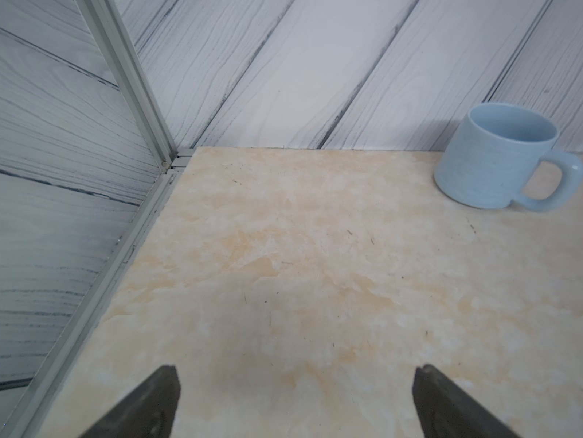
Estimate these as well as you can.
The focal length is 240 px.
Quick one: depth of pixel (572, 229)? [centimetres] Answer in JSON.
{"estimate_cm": 29.0}

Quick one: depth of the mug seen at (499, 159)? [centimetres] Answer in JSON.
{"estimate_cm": 27.6}

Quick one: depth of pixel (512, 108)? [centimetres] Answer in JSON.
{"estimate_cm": 31.2}

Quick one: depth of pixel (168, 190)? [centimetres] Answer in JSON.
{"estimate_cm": 37.0}

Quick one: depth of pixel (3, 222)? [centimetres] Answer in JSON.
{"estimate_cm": 22.6}

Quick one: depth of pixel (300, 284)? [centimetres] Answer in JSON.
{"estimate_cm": 25.3}

